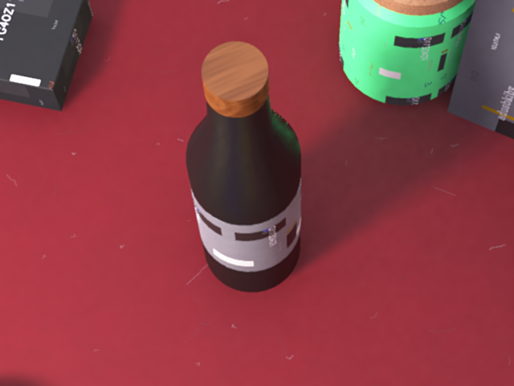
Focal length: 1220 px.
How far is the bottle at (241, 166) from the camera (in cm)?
63.1
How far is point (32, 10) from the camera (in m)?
0.792
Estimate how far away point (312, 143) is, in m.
0.784
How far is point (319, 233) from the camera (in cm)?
76.1
